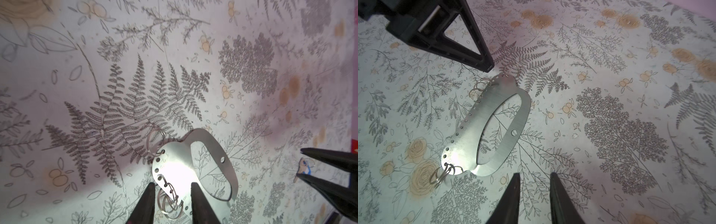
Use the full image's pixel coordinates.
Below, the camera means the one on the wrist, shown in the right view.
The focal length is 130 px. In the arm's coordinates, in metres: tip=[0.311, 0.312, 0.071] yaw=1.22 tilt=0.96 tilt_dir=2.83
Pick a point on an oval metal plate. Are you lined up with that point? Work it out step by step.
Oval metal plate: at (482, 124)
Spot straight below the gripper: (536, 180)
Offset right in the picture ≈ -0.077 m
Offset up in the picture ≈ 0.067 m
Picture right, in the arm's axes = (cos(yaw), sin(yaw)) = (cos(1.22), sin(1.22)) = (0.344, 0.939)
Picture up, in the arm's axes = (-sin(yaw), cos(yaw)) = (-0.939, 0.344)
Move = offset right · picture right + offset up · picture up = -0.077 · (0.344, 0.939) + 0.067 · (-0.939, 0.344) = (-0.089, -0.049) m
Target = tip + move = (0.311, 0.312) + (-0.089, -0.049) = (0.222, 0.263) m
Distance to move = √((-0.089)² + (-0.049)²) = 0.102 m
Lined up (within 0.02 m)? 0.102 ≥ 0.02, so no
